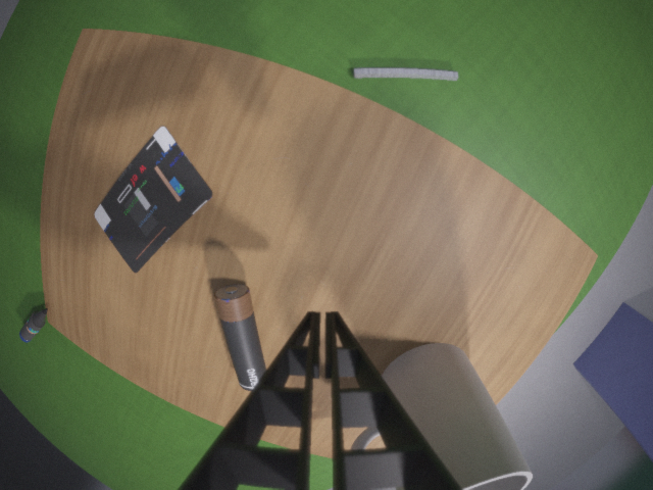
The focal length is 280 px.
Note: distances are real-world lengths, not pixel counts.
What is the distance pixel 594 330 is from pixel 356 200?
177.9 centimetres

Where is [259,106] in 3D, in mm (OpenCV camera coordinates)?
(-35, -72, 134)

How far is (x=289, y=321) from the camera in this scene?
0.171 metres

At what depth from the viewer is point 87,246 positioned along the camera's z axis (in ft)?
0.523

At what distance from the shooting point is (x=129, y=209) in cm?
15.0

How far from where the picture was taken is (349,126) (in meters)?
0.136

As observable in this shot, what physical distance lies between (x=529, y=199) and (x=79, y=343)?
39.1cm

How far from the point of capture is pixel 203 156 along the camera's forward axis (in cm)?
14.2

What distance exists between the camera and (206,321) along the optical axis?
173 millimetres

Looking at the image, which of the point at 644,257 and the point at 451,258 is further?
the point at 644,257

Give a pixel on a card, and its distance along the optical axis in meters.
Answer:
(151, 199), 0.148 meters

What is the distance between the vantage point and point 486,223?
15.0cm

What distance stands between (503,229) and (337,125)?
0.381 ft

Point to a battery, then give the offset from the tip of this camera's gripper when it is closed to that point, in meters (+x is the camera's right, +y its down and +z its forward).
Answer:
[241,333], offset (-0.047, 0.023, 0.047)

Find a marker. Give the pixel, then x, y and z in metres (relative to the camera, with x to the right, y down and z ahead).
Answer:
(33,325), at (-0.296, 0.081, 0.167)

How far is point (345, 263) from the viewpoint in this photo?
0.521 feet

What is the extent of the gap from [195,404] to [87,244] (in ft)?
0.522

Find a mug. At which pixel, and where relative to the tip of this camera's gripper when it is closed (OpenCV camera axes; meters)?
(455, 418), offset (0.066, 0.059, 0.010)

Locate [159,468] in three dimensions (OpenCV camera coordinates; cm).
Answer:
(-23.0, 30.8, 25.7)

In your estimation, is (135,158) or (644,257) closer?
(135,158)

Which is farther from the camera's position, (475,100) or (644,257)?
(644,257)
